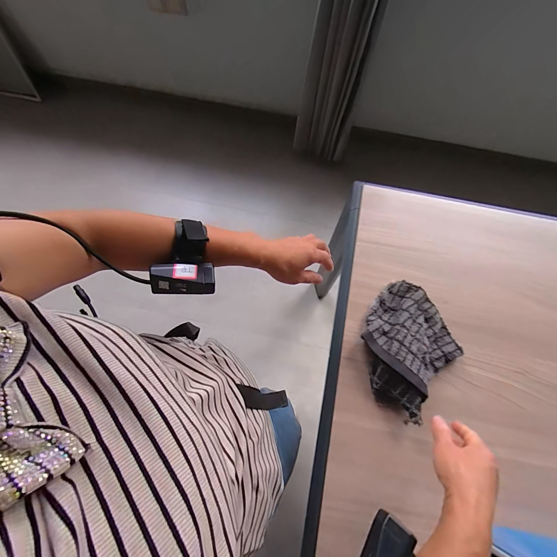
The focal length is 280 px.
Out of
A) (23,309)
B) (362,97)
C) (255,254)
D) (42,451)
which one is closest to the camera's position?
(42,451)

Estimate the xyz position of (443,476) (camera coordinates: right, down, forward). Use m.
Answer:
(0.175, 0.210, 0.296)

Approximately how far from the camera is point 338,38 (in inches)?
37.73

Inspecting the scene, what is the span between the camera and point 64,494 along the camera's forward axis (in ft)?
0.450

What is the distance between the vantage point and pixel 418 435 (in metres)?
0.445

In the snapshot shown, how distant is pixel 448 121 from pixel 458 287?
1.222 meters

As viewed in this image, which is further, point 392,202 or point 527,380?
point 392,202

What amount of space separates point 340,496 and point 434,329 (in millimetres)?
306

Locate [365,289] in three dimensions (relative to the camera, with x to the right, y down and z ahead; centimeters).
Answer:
(16.4, 2.1, 52.7)

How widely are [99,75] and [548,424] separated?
79.12 inches

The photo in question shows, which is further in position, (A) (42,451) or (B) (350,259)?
(B) (350,259)

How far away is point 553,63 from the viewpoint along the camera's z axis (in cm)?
113.9

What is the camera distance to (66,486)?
139mm

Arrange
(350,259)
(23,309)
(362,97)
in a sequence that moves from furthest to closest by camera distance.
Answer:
(362,97) → (350,259) → (23,309)

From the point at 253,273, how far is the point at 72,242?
34.03 inches

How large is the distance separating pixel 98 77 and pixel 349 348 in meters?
1.766

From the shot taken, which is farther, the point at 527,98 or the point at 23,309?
the point at 527,98

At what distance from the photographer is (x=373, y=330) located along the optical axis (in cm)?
46.7

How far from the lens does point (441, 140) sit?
1430 millimetres

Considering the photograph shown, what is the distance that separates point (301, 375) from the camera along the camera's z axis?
108.7 centimetres

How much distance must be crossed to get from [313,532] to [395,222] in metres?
0.556

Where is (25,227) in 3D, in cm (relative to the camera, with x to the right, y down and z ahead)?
(-21.6, -4.4, 23.8)

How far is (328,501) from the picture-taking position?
420 mm
